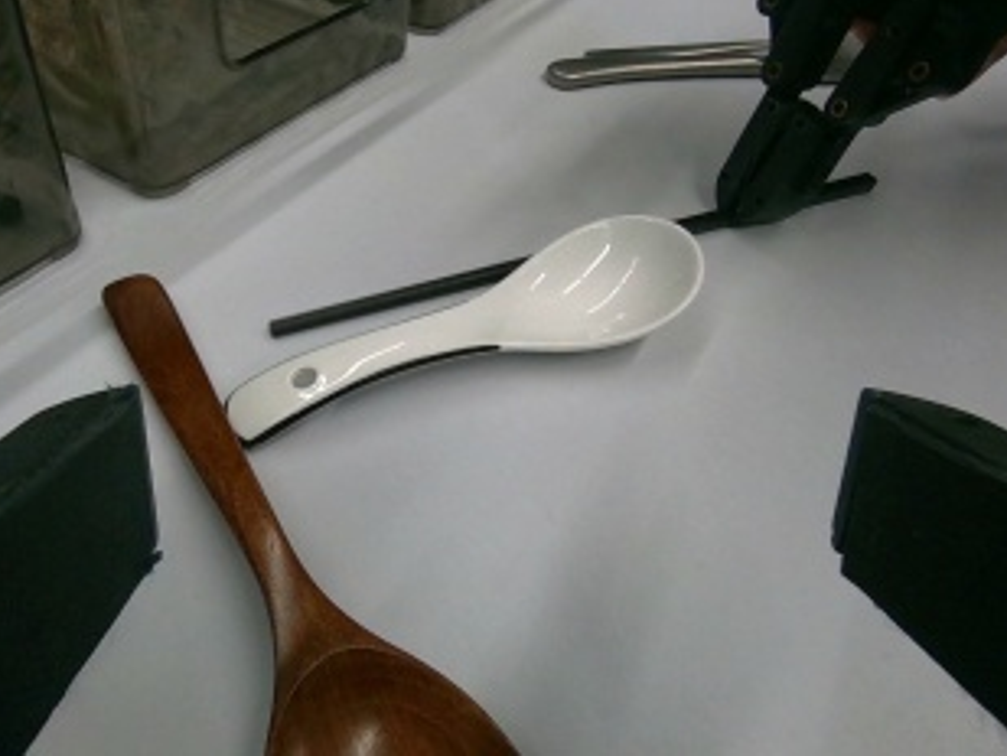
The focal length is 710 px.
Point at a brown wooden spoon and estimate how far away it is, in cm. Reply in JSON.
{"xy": [366, 702], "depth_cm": 11.9}
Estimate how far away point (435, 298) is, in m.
0.21
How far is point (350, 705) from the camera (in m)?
0.12
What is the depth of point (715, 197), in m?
0.25
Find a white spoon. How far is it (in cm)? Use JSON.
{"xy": [614, 275], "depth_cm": 20.3}
